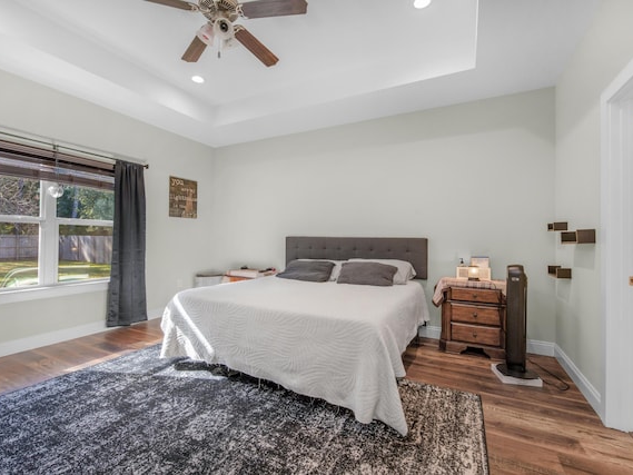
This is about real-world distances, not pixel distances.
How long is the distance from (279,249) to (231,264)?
3.18 ft

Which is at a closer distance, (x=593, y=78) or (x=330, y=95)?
(x=593, y=78)

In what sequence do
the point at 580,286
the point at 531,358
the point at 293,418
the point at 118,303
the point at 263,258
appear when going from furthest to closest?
the point at 263,258 > the point at 118,303 > the point at 531,358 > the point at 580,286 > the point at 293,418

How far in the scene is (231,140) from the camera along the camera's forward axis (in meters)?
4.80

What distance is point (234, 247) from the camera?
4.94 meters

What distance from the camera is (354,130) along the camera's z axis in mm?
3992

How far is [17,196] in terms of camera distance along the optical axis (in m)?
2.94

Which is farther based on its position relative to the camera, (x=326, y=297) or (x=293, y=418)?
(x=326, y=297)

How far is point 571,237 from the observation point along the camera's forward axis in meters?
2.27

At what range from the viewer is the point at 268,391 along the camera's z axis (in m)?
2.23

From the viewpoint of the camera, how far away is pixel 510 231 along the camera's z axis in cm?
322

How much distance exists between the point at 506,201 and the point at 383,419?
2.64m

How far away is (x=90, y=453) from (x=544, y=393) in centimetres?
298

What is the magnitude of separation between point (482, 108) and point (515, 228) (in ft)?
4.48

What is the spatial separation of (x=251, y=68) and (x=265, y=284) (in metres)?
2.35

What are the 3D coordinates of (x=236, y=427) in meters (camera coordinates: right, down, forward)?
(-0.49, 1.15, 1.78)

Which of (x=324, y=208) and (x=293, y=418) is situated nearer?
(x=293, y=418)

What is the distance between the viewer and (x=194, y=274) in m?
4.83

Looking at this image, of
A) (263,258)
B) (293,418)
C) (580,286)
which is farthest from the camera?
(263,258)

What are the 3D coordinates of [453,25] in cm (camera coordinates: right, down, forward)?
(116, -182, 259)

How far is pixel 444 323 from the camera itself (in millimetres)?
3082

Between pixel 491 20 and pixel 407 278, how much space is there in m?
2.35

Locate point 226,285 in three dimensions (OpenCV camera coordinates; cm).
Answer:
(-93, 49, 303)
